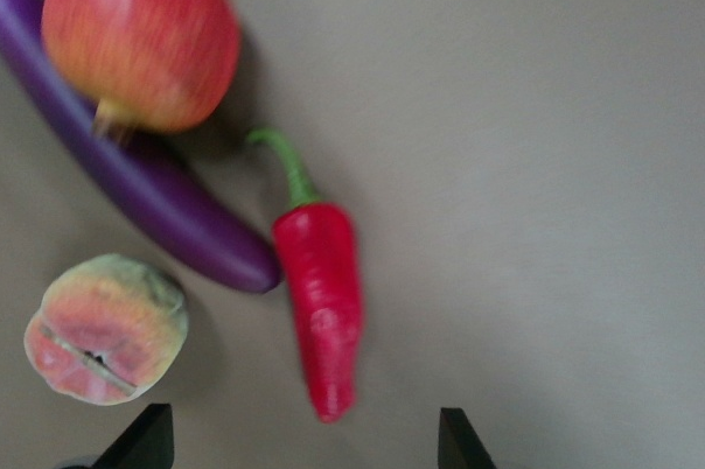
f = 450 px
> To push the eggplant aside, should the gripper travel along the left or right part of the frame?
left
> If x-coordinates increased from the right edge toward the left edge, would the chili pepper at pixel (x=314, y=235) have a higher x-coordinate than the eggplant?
no
